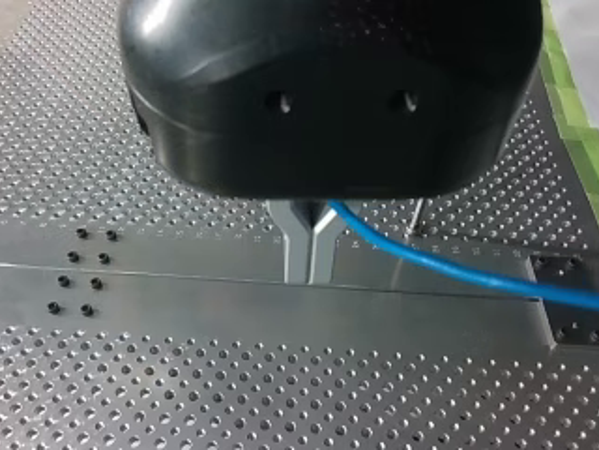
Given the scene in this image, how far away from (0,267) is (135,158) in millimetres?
190

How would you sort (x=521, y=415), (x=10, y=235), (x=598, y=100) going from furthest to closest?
(x=598, y=100) → (x=10, y=235) → (x=521, y=415)

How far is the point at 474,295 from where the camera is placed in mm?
546

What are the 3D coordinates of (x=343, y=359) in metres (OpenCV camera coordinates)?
(0.038, 0.116, 0.491)

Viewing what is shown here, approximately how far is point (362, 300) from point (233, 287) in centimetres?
12.2

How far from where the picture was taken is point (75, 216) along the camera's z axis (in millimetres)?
582

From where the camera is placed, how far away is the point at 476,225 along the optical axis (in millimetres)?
605

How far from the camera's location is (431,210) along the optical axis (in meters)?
0.617

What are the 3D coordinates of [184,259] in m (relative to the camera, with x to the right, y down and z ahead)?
(-0.113, 0.034, 0.552)

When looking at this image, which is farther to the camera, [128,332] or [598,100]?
[598,100]

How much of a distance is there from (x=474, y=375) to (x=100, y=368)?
31.7cm

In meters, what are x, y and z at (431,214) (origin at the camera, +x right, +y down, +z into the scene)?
(0.139, -0.011, 0.613)

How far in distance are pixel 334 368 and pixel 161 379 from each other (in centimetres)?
14.5

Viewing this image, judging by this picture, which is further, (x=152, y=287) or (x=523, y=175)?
(x=523, y=175)

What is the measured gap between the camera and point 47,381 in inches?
18.00

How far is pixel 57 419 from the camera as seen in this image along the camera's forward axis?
1.433 ft

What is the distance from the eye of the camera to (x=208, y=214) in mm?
594

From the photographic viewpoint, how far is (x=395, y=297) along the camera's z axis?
1.767 feet

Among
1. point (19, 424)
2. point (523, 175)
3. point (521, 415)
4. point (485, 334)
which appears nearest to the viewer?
point (19, 424)

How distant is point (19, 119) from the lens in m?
0.680

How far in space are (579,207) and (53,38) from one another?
71.4cm

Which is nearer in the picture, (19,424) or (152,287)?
(19,424)

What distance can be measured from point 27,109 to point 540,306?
24.39 inches
